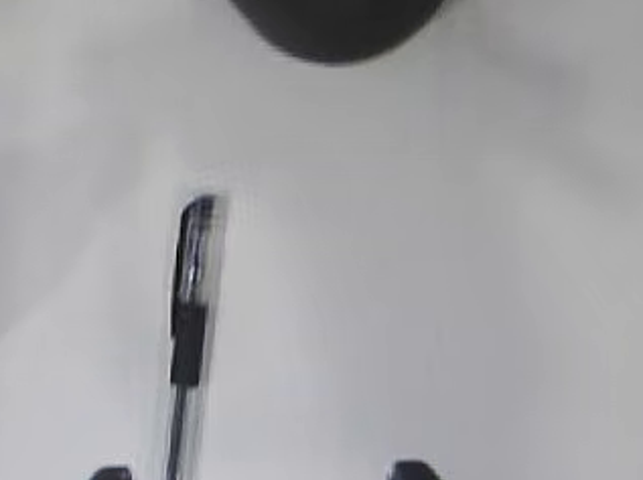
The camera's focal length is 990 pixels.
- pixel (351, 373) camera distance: 33 cm
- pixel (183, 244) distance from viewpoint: 35 cm
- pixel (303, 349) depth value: 34 cm
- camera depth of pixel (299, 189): 35 cm
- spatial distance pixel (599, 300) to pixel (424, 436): 7 cm
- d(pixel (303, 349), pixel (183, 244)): 6 cm
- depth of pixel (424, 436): 32 cm
